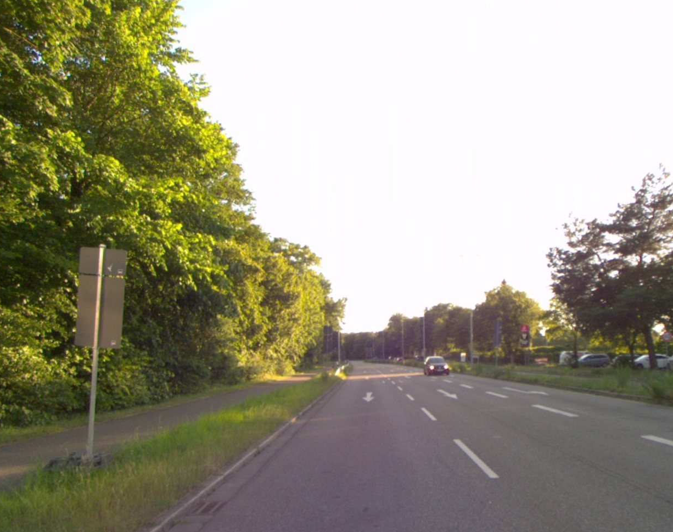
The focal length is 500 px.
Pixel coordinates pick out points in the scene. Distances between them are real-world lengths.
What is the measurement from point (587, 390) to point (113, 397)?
16450 mm

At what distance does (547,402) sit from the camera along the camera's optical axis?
1542 centimetres

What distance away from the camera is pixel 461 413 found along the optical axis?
44.6 feet

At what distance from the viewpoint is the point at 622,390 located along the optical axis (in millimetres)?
15493

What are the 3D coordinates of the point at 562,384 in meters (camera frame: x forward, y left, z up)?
(20.09, -9.75, -5.03)

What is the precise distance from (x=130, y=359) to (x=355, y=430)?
7962mm

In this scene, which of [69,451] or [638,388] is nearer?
[69,451]

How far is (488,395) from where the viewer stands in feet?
61.9

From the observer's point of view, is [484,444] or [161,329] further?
[161,329]

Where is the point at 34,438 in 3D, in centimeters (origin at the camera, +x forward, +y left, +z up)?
(982, 582, -338)

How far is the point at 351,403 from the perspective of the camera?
1776cm

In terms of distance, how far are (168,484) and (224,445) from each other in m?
2.95

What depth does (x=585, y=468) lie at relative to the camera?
6.47m

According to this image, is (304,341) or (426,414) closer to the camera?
(426,414)

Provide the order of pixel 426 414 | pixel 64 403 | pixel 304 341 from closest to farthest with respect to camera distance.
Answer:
pixel 64 403
pixel 426 414
pixel 304 341

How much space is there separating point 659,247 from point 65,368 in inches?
1462

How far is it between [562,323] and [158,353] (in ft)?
149

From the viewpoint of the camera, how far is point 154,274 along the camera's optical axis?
14992 mm

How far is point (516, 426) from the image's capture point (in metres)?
10.6

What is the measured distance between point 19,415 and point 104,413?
3734mm

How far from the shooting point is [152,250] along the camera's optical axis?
42.7 feet

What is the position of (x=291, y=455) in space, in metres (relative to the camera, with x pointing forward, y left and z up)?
(8.56, 0.78, -3.37)

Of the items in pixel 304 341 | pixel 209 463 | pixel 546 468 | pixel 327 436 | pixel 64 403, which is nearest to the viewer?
pixel 546 468
